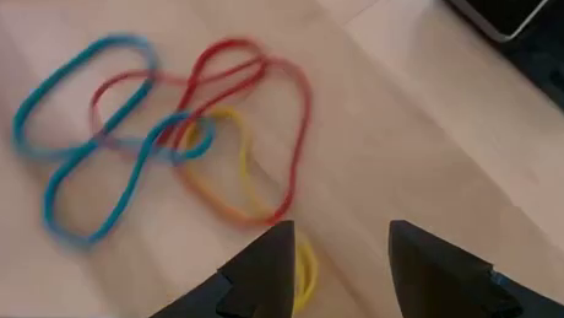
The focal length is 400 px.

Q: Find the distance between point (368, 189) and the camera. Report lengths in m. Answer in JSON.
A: {"answer_m": 0.148}
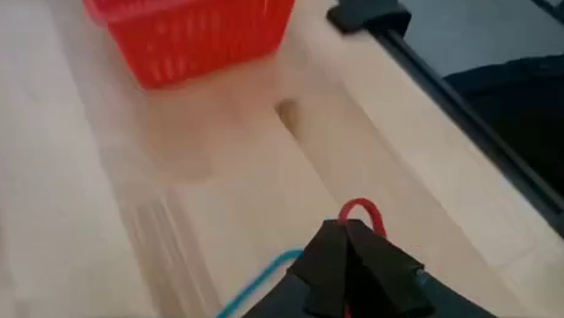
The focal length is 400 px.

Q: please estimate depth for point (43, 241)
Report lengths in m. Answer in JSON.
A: {"answer_m": 0.177}
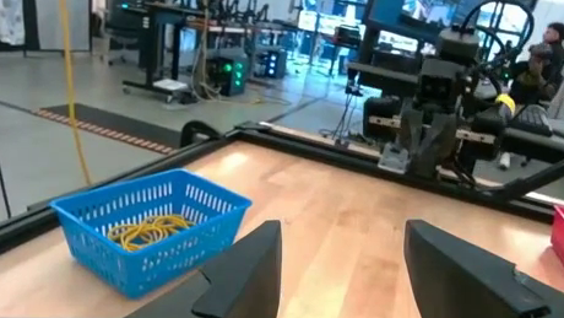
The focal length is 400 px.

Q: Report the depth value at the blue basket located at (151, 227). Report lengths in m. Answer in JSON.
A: {"answer_m": 0.418}
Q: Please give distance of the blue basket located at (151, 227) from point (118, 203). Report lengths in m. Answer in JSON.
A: {"answer_m": 0.041}
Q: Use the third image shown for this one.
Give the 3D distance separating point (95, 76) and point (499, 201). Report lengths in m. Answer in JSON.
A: {"answer_m": 5.220}
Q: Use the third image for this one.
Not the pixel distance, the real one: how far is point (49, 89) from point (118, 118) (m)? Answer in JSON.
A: {"answer_m": 1.079}
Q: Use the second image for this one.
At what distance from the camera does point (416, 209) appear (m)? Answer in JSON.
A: {"answer_m": 0.192}
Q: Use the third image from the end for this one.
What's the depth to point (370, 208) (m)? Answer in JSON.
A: {"answer_m": 0.146}
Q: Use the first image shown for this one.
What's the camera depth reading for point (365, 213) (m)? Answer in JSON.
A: {"answer_m": 0.145}
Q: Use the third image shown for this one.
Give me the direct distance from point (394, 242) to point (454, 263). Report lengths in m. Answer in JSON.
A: {"answer_m": 0.447}
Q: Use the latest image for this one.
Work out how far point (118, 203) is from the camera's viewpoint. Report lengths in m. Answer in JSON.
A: {"answer_m": 0.408}
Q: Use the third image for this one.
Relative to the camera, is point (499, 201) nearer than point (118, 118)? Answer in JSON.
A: {"answer": true}
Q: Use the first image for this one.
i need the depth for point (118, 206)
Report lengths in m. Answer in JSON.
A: {"answer_m": 0.152}
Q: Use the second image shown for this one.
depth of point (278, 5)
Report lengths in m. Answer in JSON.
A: {"answer_m": 0.219}
